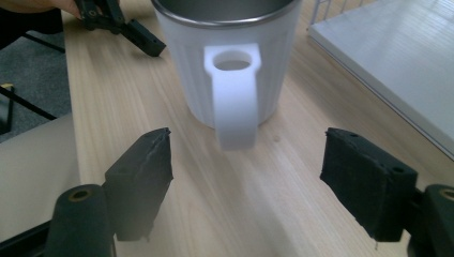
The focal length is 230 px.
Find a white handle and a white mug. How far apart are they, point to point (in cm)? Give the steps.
White handle: at (232, 61), depth ≈ 11.9 cm
White mug: at (229, 35), depth ≈ 10.9 cm
Difference across the image ≈ 1.0 cm
Depth difference = 11.9 − 10.9 = 1.0 cm
Distance = √(difference across the image² + depth difference²) = √(1.0² + 1.0²) = 1.4 cm
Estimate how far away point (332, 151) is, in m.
0.09
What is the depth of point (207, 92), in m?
0.15
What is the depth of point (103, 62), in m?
0.26
